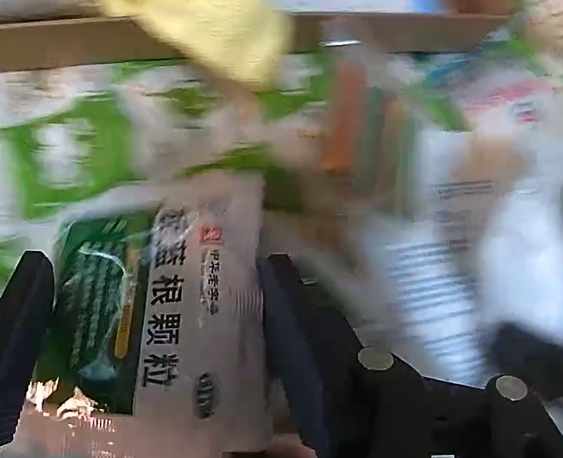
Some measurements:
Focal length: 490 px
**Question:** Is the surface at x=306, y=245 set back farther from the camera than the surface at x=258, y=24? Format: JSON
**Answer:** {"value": true}

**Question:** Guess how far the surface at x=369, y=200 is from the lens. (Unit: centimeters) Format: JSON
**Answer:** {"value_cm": 16.5}

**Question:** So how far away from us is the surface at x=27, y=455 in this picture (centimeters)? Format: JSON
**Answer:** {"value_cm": 11.4}

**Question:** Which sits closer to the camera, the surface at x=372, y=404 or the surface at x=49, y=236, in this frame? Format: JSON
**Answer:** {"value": "surface at x=372, y=404"}

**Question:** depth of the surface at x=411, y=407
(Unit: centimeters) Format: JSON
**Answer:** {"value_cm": 7.7}

